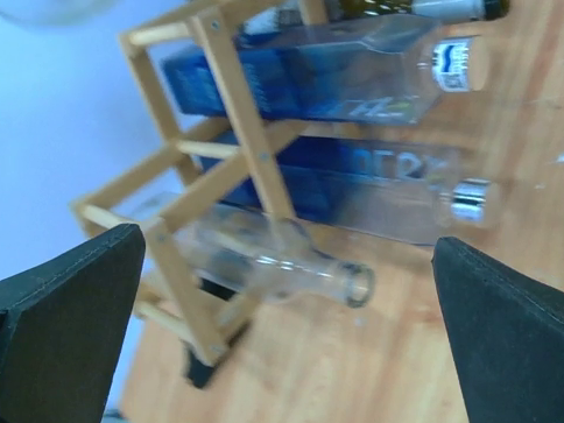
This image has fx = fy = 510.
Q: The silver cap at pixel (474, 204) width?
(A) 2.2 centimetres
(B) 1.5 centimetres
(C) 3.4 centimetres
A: C
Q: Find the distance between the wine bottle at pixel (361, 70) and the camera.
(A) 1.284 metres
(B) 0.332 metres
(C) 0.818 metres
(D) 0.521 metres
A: B
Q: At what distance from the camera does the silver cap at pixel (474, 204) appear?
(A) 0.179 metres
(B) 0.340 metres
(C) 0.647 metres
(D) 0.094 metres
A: B
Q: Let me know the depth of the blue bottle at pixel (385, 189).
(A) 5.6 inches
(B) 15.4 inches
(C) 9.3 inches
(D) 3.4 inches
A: B
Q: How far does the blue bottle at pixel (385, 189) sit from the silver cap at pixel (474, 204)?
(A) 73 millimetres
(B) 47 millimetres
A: A
